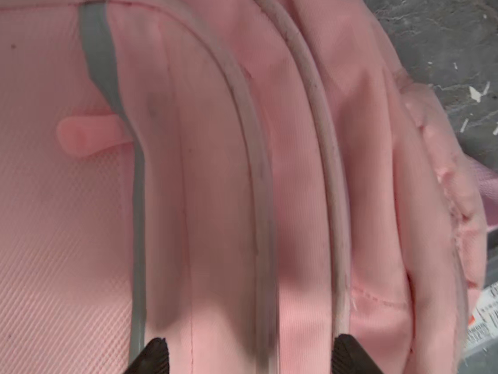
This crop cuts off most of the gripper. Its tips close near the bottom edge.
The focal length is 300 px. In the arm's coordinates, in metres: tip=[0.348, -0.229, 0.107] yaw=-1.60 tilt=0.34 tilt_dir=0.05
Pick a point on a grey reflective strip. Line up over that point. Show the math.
Grey reflective strip: at (97, 38)
Going straight down, the gripper lands at: (249, 339)
Error right in the image ≈ -0.049 m
Error up in the image ≈ 0.096 m
Image right, in the arm's axes = (cos(yaw), sin(yaw)) = (cos(-1.60), sin(-1.60)) = (-0.029, -1.000)
Image up, in the arm's axes = (-sin(yaw), cos(yaw)) = (1.000, -0.029)
Move = error right × image right + error up × image up = -0.049 × (-0.029, -1.000) + 0.096 × (1.000, -0.029) = (0.097, 0.046) m
New position = tip + move = (0.348, -0.229) + (0.097, 0.046) = (0.445, -0.183) m
Length of the move = √(0.097² + 0.046²) = 0.107 m
Lined up before the move (within 0.02 m)? 0.107 ≥ 0.02, so no
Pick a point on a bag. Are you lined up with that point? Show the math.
Bag: at (188, 167)
Going straight down, the gripper lands at: (249, 339)
Error right in the image ≈ -0.022 m
Error up in the image ≈ 0.056 m
Image right, in the arm's axes = (cos(yaw), sin(yaw)) = (cos(-1.60), sin(-1.60)) = (-0.029, -1.000)
Image up, in the arm's axes = (-sin(yaw), cos(yaw)) = (1.000, -0.029)
Move = error right × image right + error up × image up = -0.022 × (-0.029, -1.000) + 0.056 × (1.000, -0.029) = (0.057, 0.020) m
New position = tip + move = (0.348, -0.229) + (0.057, 0.020) = (0.405, -0.209) m
Length of the move = √(0.057² + 0.020²) = 0.060 m
Lined up (within 0.02 m)? 0.060 ≥ 0.02, so no
